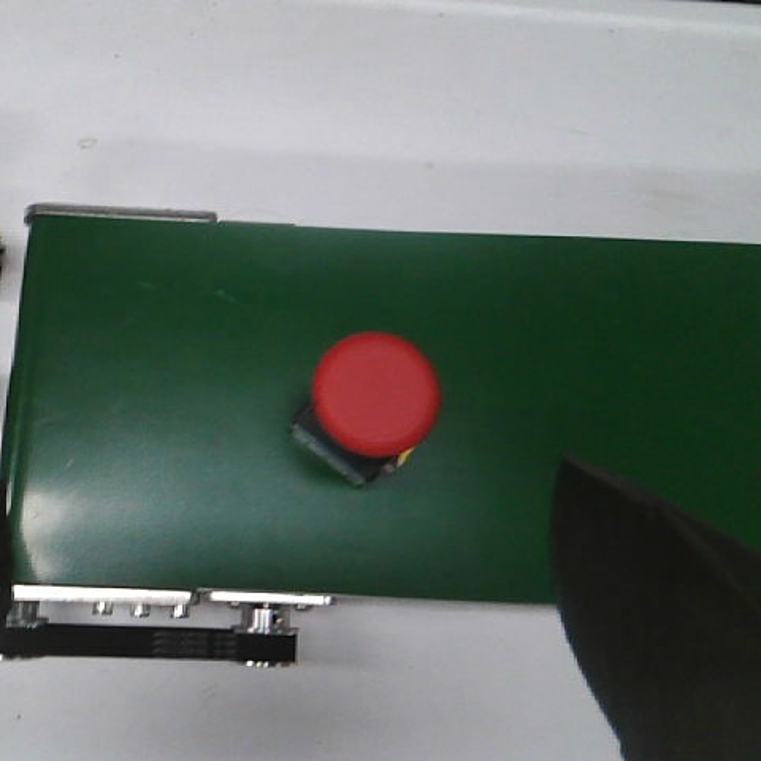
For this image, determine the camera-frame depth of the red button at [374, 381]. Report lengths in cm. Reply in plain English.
From the viewpoint of this photo, the red button at [374, 381] is 24.1 centimeters away.
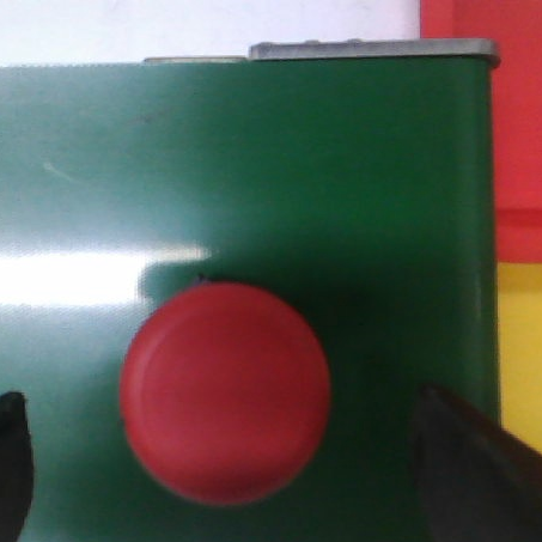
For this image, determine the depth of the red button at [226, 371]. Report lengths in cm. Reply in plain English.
From the viewpoint of this photo, the red button at [226, 371] is 12.1 centimeters away.
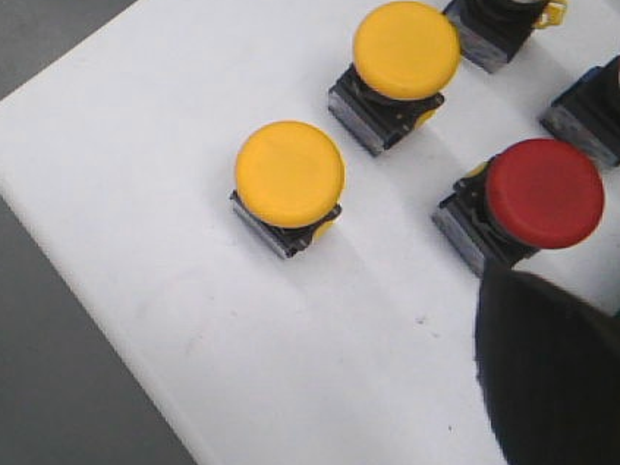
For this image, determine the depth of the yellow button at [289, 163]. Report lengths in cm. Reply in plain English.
From the viewpoint of this photo, the yellow button at [289, 163] is 24.8 centimeters away.
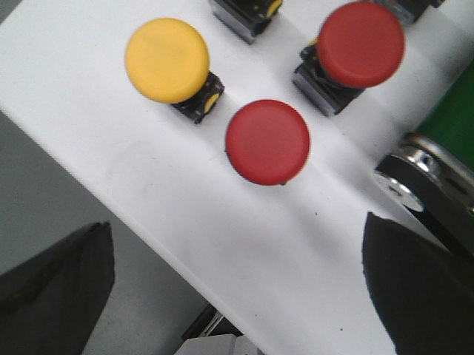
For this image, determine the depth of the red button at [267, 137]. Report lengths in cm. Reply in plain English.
From the viewpoint of this photo, the red button at [267, 137] is 16.0 centimeters away.
